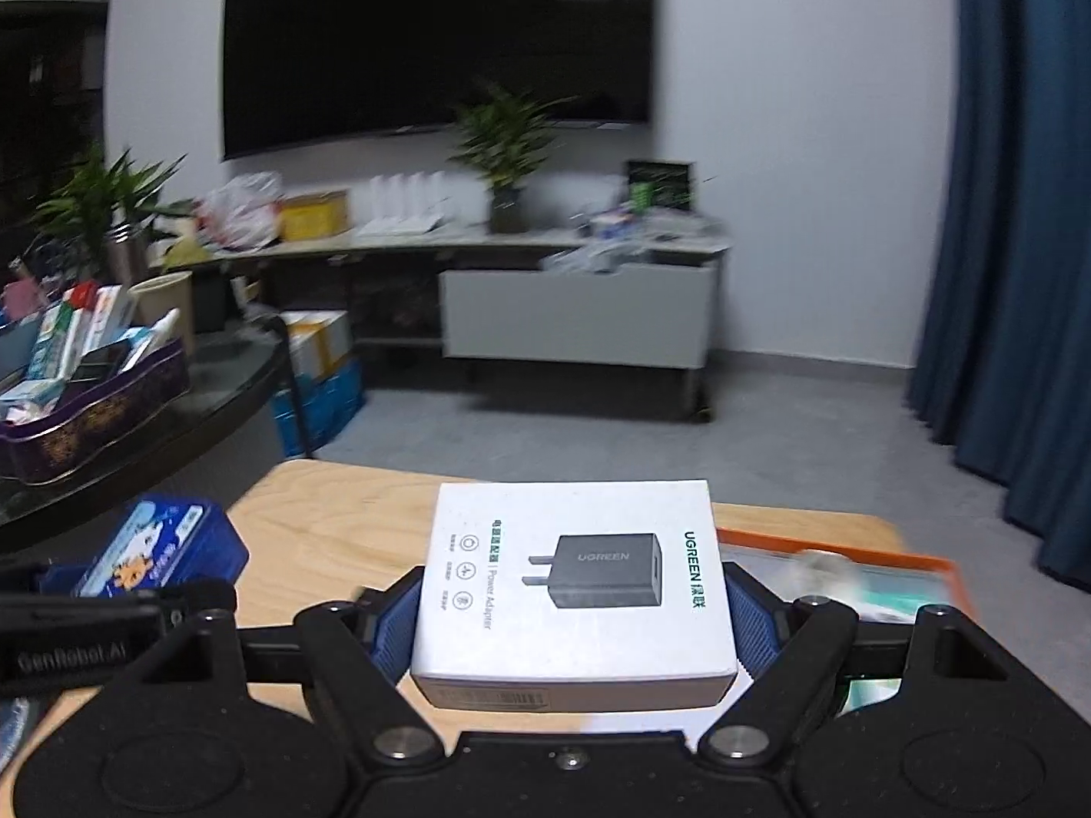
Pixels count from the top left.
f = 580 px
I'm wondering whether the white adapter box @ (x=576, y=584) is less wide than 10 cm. Yes.
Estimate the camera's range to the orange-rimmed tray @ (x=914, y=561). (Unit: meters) It's roughly 0.340 m from the lens.
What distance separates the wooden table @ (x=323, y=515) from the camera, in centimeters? Maybe 46.0 cm.
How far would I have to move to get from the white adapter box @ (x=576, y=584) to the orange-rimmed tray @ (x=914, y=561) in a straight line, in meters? Roughly 0.324 m in a straight line.
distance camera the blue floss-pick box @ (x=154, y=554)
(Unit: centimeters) It's about 16.5 cm away.
